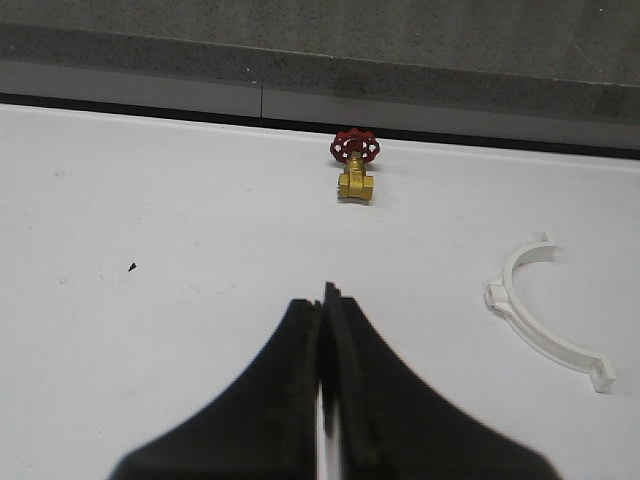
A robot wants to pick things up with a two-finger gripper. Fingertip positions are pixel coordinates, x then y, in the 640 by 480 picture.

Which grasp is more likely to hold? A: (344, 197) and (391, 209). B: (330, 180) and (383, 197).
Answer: B

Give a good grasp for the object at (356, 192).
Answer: [[322, 182], [383, 185]]

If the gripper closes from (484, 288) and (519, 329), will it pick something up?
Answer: No

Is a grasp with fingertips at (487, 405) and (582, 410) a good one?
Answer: No

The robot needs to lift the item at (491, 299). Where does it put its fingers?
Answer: [[474, 297], [522, 301]]

